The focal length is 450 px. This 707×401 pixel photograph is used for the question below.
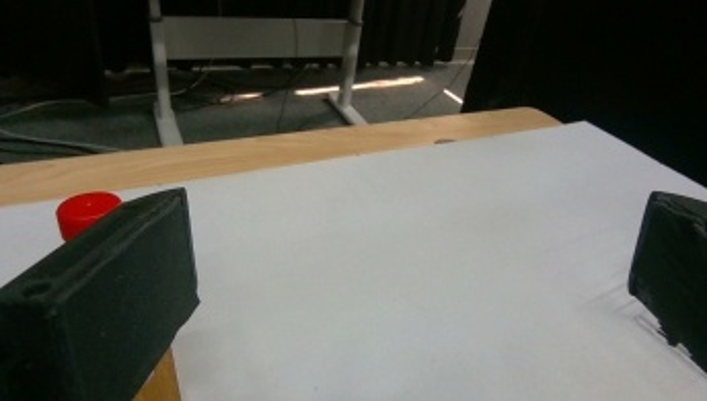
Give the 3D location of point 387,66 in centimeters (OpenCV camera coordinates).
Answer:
(19.4, -76.1, 252.1)

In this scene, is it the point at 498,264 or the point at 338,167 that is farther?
the point at 338,167

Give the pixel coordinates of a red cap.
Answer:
(87,216)

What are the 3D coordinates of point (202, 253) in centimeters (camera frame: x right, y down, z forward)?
(-11.1, 3.9, 33.4)

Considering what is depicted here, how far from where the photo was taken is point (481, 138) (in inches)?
22.08

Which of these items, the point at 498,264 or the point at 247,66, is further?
the point at 247,66

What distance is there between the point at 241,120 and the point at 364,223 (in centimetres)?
151.1

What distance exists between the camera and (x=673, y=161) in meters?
0.981

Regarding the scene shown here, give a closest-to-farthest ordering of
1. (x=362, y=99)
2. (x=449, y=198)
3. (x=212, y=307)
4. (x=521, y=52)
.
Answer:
(x=212, y=307) < (x=449, y=198) < (x=521, y=52) < (x=362, y=99)

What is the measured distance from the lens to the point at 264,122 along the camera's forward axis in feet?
5.934

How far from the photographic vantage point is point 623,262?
395 millimetres

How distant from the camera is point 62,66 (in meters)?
1.488

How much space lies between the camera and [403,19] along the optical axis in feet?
7.810

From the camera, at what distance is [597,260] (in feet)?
1.291

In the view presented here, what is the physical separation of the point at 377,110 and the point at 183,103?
828mm

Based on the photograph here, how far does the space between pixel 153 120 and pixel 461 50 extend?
1879 mm

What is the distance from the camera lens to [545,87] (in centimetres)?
140.2

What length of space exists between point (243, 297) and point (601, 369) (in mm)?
247
